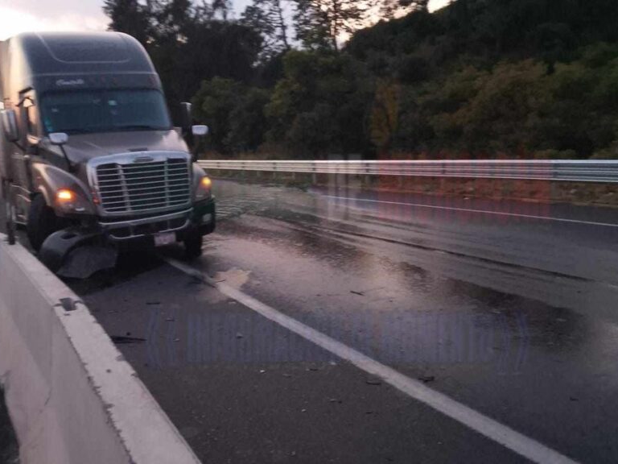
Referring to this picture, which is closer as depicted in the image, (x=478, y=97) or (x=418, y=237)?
(x=418, y=237)

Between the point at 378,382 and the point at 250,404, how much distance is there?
1.03m

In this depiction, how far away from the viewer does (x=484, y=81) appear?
2909cm

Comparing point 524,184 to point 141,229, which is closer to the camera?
point 141,229

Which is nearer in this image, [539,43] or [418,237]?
[418,237]

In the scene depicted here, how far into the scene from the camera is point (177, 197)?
37.6 ft

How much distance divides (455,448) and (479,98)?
24.5 metres

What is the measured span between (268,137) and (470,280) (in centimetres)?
3379

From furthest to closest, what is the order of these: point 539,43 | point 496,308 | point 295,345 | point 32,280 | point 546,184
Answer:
1. point 539,43
2. point 546,184
3. point 496,308
4. point 295,345
5. point 32,280

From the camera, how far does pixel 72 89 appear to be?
1217cm

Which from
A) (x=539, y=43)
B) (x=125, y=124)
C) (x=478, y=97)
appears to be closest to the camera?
(x=125, y=124)

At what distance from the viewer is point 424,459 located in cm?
468

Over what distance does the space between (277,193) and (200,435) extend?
67.8 feet

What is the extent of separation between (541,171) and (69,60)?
12084 mm

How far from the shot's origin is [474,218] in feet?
52.8

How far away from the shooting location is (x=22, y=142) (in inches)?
499

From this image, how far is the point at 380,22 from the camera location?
4879 centimetres

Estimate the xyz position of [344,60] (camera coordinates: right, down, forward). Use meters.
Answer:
(1.65, -8.11, 37.45)

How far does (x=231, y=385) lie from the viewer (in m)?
6.11

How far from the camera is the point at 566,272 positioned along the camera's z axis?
33.3 ft

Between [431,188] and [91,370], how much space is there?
839 inches

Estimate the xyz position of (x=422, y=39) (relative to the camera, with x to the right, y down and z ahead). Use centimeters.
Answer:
(674, -1150, 4751)

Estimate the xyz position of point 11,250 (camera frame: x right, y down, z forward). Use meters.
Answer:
(-2.72, 0.17, 7.13)
